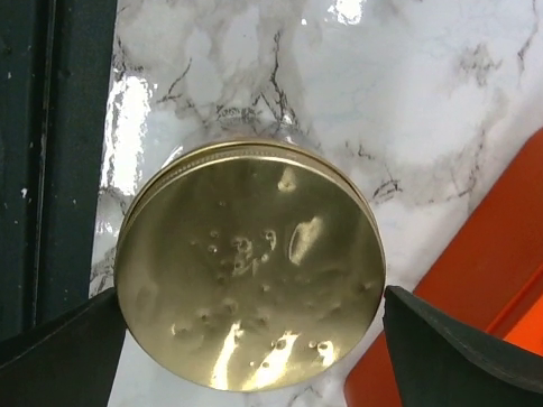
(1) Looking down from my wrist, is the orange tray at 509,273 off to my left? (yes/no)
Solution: No.
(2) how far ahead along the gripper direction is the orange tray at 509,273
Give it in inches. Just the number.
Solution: 0.6
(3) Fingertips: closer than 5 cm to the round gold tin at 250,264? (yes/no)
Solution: Yes.
